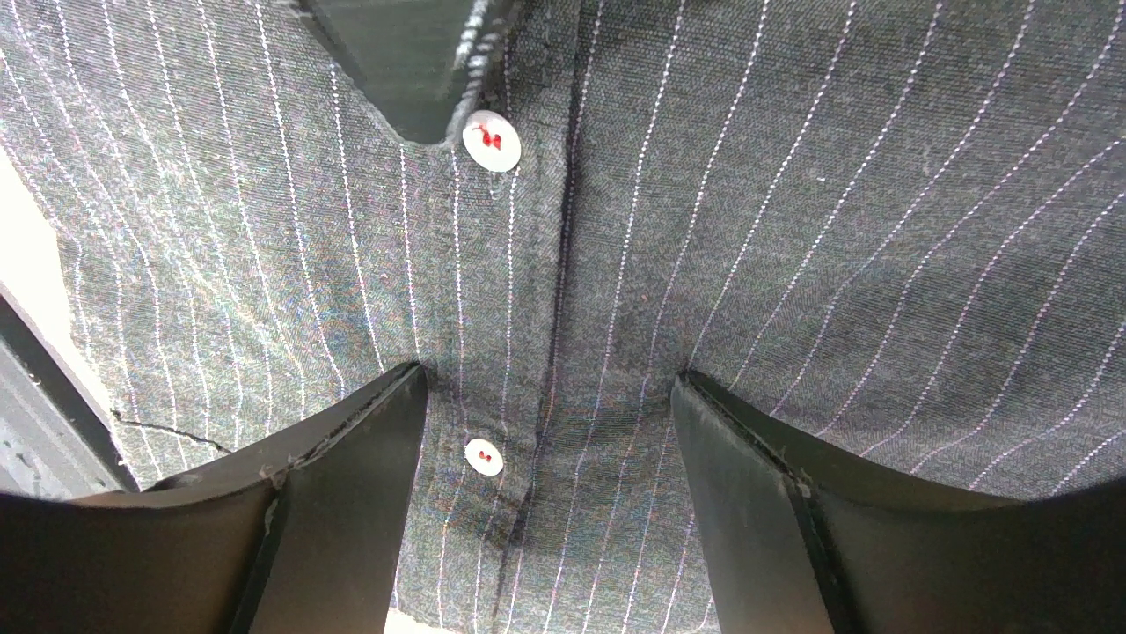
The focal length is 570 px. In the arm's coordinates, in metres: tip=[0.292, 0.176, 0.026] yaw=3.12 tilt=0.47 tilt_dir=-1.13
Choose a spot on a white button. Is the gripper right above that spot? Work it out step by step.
White button: at (490, 137)
Spot straight below the gripper: (553, 380)
Error right in the image ≈ -0.005 m
Error up in the image ≈ 0.066 m
Image right, in the arm's axes = (cos(yaw), sin(yaw)) = (cos(3.12), sin(3.12)) = (-1.000, 0.022)
Image up, in the arm's axes = (-sin(yaw), cos(yaw)) = (-0.022, -1.000)
Move = error right × image right + error up × image up = -0.005 × (-1.000, 0.022) + 0.066 × (-0.022, -1.000) = (0.004, -0.066) m
New position = tip + move = (0.292, 0.176) + (0.004, -0.066) = (0.296, 0.110) m
Length of the move = √(0.004² + (-0.066)²) = 0.066 m
Lined up (within 0.02 m)? 0.066 ≥ 0.02, so no
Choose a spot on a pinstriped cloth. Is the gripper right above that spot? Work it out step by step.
Pinstriped cloth: at (803, 214)
Spot straight below the gripper: (553, 380)
Error right in the image ≈ 0.052 m
Error up in the image ≈ 0.052 m
Image right, in the arm's axes = (cos(yaw), sin(yaw)) = (cos(3.12), sin(3.12)) = (-1.000, 0.022)
Image up, in the arm's axes = (-sin(yaw), cos(yaw)) = (-0.022, -1.000)
Move = error right × image right + error up × image up = 0.052 × (-1.000, 0.022) + 0.052 × (-0.022, -1.000) = (-0.053, -0.051) m
New position = tip + move = (0.292, 0.176) + (-0.053, -0.051) = (0.239, 0.125) m
Length of the move = √((-0.053)² + (-0.051)²) = 0.074 m
Lined up (within 0.02 m)? 0.074 ≥ 0.02, so no
